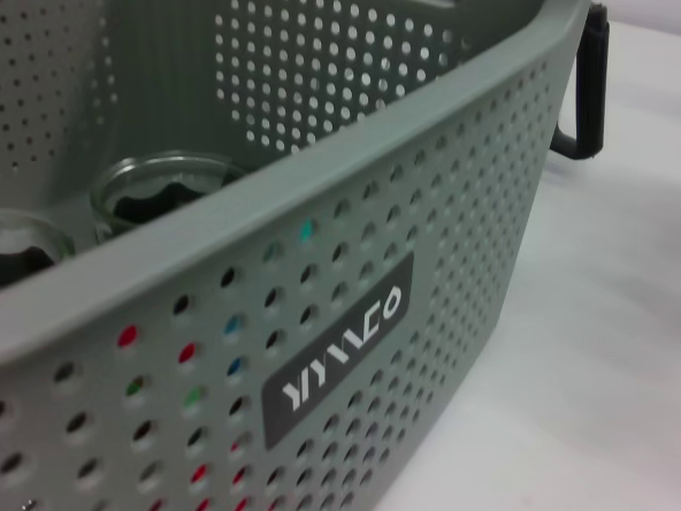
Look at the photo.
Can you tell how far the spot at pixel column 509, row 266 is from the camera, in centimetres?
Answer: ~28.3 cm.
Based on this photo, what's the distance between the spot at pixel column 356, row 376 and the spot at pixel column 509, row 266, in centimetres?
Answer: ~13.0 cm.
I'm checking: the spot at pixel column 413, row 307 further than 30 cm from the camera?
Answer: No.
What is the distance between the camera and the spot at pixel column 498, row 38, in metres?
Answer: ~0.295 m.
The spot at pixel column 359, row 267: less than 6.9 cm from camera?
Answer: No.
